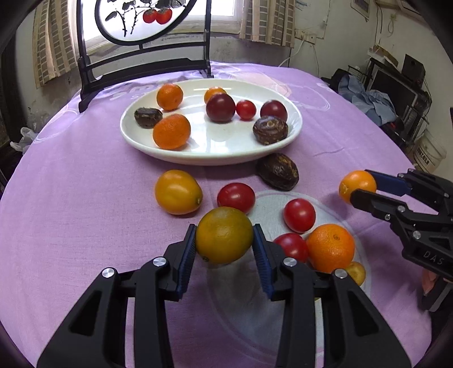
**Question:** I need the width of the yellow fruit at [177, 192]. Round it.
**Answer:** About 4 cm.

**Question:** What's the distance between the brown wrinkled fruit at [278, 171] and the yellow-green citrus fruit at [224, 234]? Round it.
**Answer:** Best guess: 9 cm.

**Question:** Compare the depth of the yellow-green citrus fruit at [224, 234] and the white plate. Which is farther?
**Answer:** That would be the white plate.

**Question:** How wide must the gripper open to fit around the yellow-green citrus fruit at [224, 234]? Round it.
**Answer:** I'd estimate 4 cm.

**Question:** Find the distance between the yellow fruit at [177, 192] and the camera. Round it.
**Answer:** The camera is 13 cm from the yellow fruit at [177, 192].

